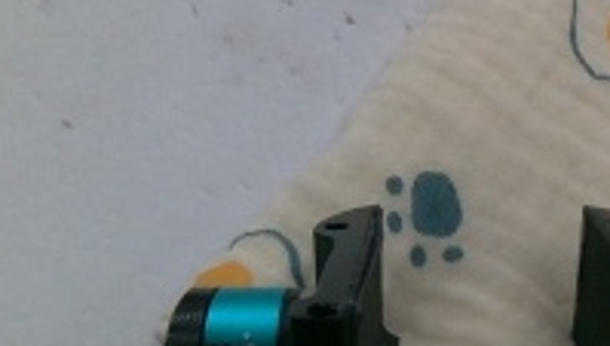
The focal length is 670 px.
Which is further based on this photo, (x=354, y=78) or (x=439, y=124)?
(x=354, y=78)

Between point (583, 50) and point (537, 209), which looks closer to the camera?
point (537, 209)

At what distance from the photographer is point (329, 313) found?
7.2 cm

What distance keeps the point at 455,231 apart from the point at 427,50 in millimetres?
41

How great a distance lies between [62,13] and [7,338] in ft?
0.259

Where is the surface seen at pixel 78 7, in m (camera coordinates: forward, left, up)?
(0.169, 0.051, 0.038)

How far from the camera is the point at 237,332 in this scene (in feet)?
0.259

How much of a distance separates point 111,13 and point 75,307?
0.073 metres

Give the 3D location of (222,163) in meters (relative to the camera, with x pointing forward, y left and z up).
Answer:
(0.140, 0.016, 0.002)

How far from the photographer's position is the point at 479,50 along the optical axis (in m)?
0.122

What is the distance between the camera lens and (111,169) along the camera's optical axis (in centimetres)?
14.3

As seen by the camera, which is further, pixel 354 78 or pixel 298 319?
pixel 354 78

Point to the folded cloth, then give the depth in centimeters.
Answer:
(534, 142), 10.9 centimeters

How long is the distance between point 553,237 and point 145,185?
0.081m

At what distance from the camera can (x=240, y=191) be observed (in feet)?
0.446

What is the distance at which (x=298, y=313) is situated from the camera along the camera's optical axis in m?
0.071

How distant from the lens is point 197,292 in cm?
8.5

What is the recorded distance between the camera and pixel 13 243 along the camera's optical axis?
13.6 cm
